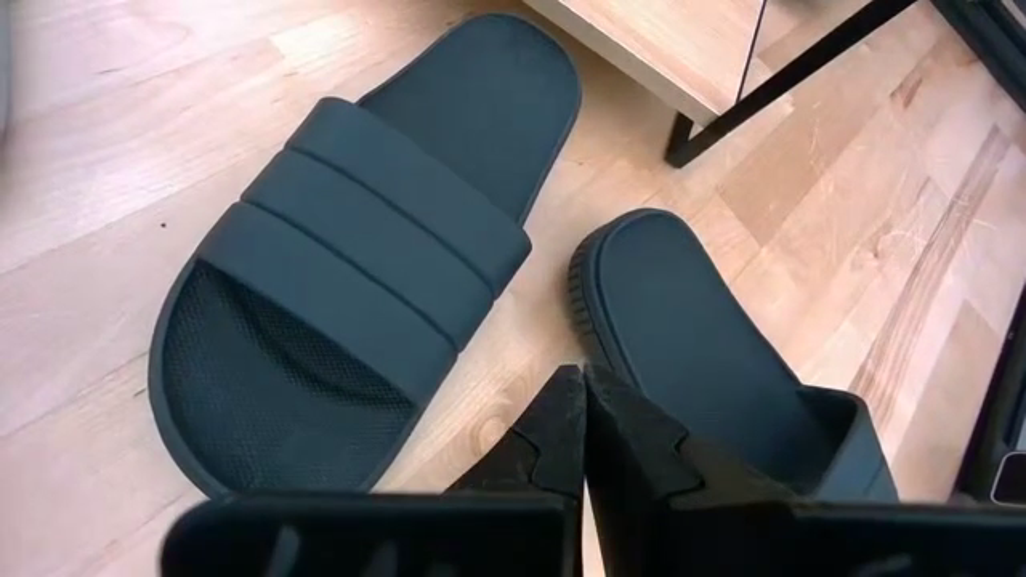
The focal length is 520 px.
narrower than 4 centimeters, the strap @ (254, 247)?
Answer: Yes.
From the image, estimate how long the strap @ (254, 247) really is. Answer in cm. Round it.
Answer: 9
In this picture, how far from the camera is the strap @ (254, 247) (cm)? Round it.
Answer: 16
